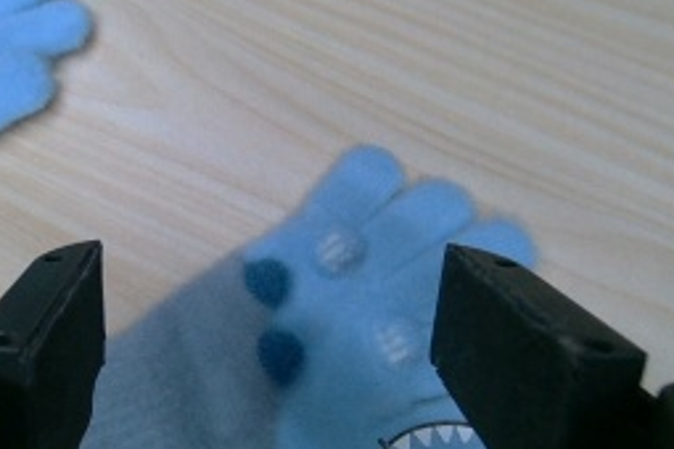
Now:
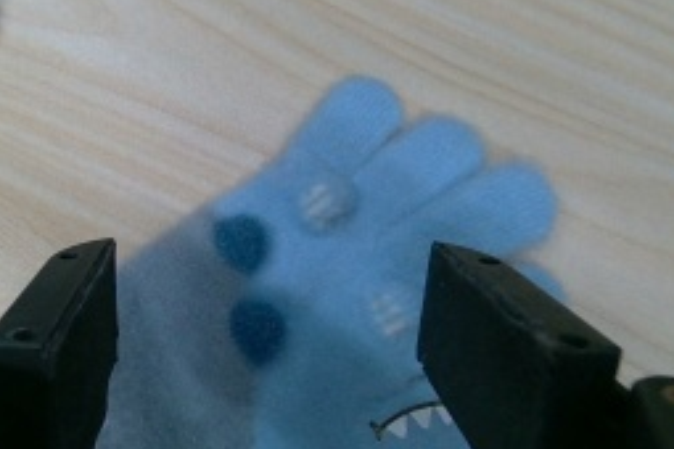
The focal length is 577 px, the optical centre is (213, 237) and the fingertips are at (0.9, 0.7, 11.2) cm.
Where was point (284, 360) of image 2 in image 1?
[303, 383]
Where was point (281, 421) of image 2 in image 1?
[301, 436]
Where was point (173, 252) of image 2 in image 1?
[208, 289]
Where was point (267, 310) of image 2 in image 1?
[289, 338]
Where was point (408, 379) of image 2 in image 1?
[411, 402]
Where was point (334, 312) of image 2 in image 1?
[347, 343]
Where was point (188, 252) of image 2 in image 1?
[222, 289]
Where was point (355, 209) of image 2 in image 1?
[364, 256]
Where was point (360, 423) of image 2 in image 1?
[370, 440]
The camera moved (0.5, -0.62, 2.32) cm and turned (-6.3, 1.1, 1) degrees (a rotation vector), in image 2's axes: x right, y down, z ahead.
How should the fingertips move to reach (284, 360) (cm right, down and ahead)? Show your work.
In image 1: (303, 383)
Lens distortion: small
Without the rotation = (303, 383) rotated by (6.3, -1.1, -1) degrees = (292, 315)
Shift in y = 315 - 360 = -45 px
Pixels from centre = 315 - 237 = 78 px
Depth = (focal length × move down - pixels from centre × move ahead) / shift = (577 × (-0.62) - 78 × 2.32) / (-45) = (-357.74 - 180.96) / (-45) = -538.7 / (-45) = 12.0 cm
Right of the camera = (x - centre x) × depth / focal length = (284 - 213) × 12.0 / 577 = 1.5 cm
Down from the camera = (y - centre y) × depth / focal length = (360 - 237) × 12.0 / 577 = 2.6 cm
Offset = (right, down, depth) - fingertips = (1.5, 2.6, 12.0) - (0.9, 0.7, 11.2) = (0.6, 1.9, 0.8) cm
Between the fingers? no
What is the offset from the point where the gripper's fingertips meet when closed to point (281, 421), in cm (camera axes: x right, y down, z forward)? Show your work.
In image 1: (301, 436)
Lens distortion: small
Without the rotation = (301, 436) rotated by (6.3, -1.1, -1) degrees = (290, 366)
Shift in y = 366 - 421 = -55 px
Pixels from centre = 366 - 237 = 129 px
Depth = (focal length × move down - pixels from centre × move ahead) / shift = (577 × (-0.62) - 129 × 2.32) / (-55) = (-357.74 - 299.28) / (-55) = -657.02 / (-55) = 11.9 cm
Right of the camera = (x - centre x) × depth / focal length = (281 - 213) × 11.9 / 577 = 1.4 cm
Down from the camera = (y - centre y) × depth / focal length = (421 - 237) × 11.9 / 577 = 3.8 cm
Offset = (right, down, depth) - fingertips = (1.4, 3.8, 11.9) - (0.9, 0.7, 11.2) = (0.5, 3.1, 0.7) cm
Between the fingers? no
